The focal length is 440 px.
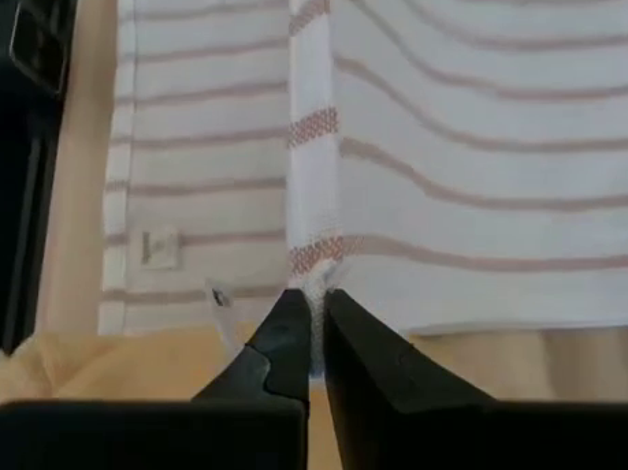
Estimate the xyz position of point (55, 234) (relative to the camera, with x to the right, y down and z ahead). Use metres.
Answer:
(-0.161, 0.000, 0.262)

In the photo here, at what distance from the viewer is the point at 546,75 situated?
26.6cm

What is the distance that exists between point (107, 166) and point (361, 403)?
0.827 feet

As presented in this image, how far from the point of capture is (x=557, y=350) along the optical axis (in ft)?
0.74

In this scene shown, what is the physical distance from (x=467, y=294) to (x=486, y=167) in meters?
0.07

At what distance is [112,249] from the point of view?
258 millimetres

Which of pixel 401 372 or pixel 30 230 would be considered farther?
pixel 30 230

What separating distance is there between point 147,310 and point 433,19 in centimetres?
23.9

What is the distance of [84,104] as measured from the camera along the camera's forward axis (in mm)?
285

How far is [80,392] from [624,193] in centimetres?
27.9

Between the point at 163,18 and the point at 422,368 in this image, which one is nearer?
the point at 422,368

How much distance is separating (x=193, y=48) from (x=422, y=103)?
153 millimetres

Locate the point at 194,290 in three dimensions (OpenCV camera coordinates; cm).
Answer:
(-6.7, 3.1, 24.5)

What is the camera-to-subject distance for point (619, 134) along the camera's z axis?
25.3 centimetres

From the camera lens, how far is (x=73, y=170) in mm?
273

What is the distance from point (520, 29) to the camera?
27.2 centimetres

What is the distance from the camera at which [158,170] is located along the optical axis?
10.61 inches

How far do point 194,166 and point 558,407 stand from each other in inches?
10.07

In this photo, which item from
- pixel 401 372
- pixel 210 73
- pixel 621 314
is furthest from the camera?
pixel 210 73

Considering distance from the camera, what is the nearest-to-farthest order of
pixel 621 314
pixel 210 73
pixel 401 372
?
pixel 401 372, pixel 621 314, pixel 210 73

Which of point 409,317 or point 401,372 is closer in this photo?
point 401,372

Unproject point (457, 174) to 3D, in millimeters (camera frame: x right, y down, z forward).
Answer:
(78, -33, 250)

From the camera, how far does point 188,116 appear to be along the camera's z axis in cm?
27.8
